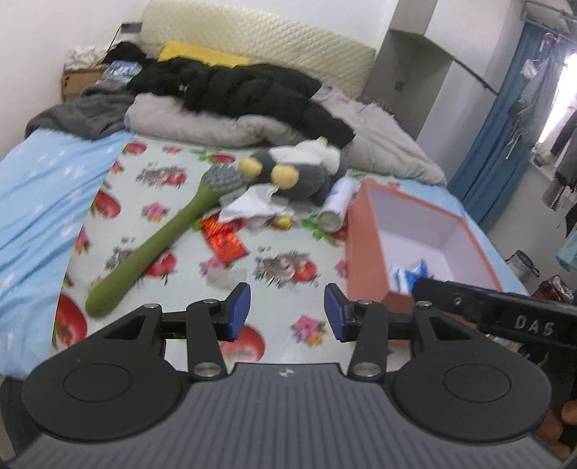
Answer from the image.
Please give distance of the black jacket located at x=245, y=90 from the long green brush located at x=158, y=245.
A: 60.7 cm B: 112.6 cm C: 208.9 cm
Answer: A
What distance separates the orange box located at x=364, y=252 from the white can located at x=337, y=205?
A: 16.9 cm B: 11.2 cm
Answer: A
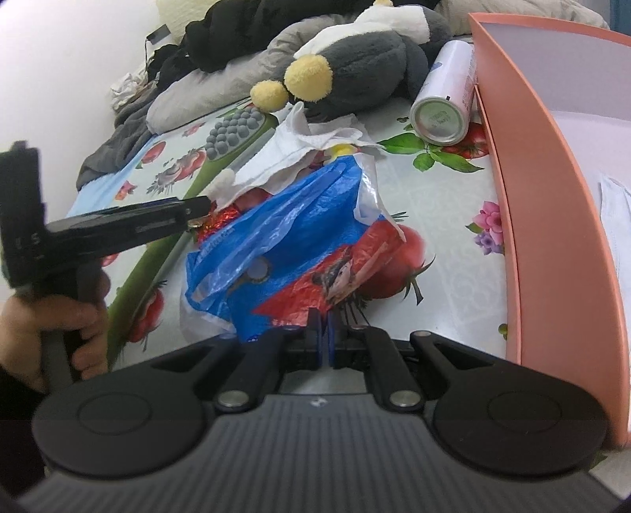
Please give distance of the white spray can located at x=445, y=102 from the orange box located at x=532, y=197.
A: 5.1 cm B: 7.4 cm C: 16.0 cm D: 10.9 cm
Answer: C
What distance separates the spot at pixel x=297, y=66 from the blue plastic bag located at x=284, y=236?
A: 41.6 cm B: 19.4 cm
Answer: B
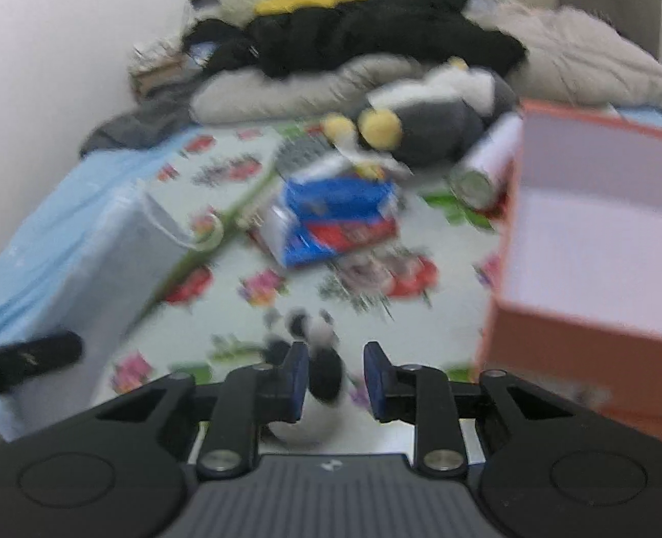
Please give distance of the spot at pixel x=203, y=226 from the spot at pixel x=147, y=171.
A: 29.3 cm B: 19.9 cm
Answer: A
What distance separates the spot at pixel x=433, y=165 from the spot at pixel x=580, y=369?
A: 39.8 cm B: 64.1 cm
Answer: A
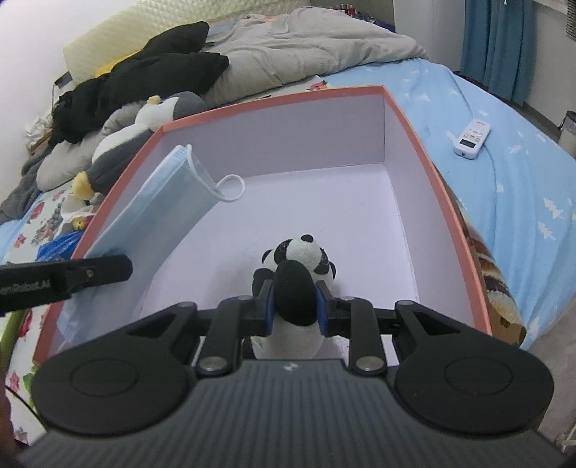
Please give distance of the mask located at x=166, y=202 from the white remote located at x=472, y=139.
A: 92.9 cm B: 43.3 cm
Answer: B
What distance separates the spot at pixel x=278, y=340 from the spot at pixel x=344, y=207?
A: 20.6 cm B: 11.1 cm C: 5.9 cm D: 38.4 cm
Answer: A
